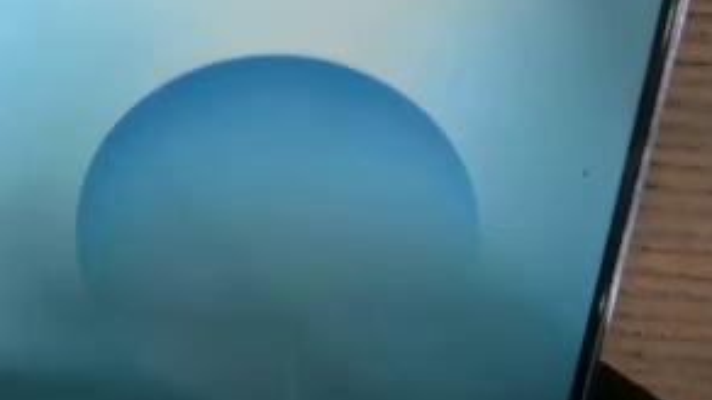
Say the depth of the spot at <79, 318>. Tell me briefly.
Roughly 0.082 metres from the viewpoint.
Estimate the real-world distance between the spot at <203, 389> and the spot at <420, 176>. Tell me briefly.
~0.034 metres
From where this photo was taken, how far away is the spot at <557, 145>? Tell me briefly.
About 0.079 metres.
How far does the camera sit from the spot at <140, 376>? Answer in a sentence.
The depth is 0.086 metres.
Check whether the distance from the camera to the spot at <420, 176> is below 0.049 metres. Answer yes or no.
no
